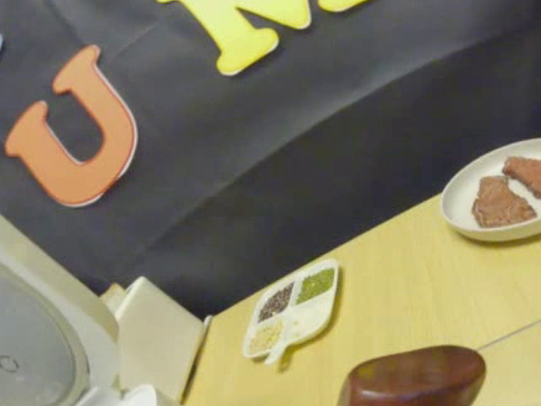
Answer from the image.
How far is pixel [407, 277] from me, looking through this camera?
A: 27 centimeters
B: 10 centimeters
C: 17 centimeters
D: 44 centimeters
D
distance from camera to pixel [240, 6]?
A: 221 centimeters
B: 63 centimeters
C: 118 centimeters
B
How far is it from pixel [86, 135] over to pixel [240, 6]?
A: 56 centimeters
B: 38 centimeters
B
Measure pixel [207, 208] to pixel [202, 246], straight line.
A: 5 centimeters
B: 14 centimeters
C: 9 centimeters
C
